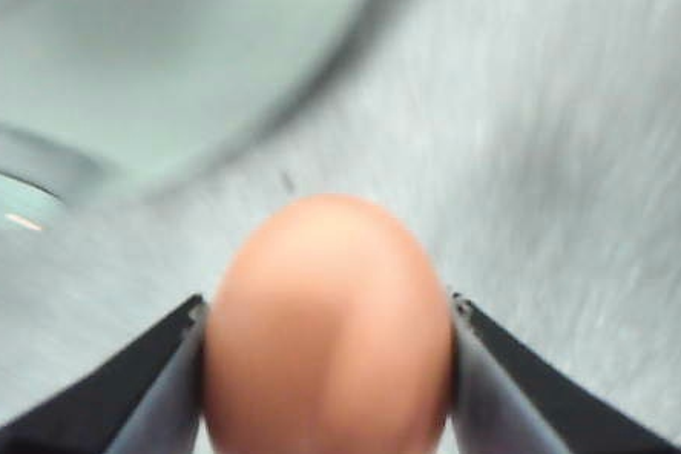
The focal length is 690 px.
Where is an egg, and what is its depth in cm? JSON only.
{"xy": [328, 335], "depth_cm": 10.0}
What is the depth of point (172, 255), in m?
0.251
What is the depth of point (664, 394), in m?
0.214
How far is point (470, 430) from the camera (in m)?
0.111
